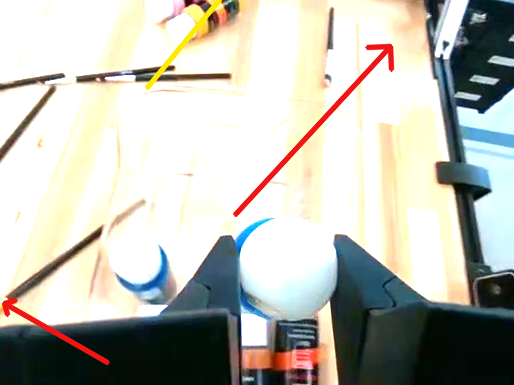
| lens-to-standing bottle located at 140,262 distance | 0.194 meters. |
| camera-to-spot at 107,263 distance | 0.289 meters. |
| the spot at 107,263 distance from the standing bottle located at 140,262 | 0.115 meters. |
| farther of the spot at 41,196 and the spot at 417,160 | The spot at 417,160. |
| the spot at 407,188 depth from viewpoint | 0.361 meters. |
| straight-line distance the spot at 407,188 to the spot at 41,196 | 0.354 meters. |
